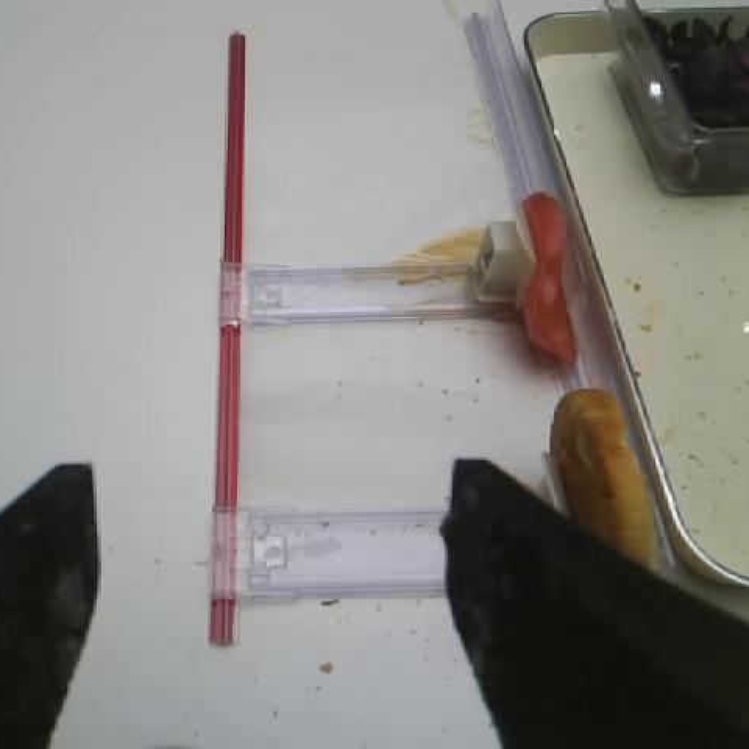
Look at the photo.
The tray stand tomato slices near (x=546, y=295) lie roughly 26.4 centimeters from the fingertips.
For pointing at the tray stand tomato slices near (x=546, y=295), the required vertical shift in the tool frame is down.
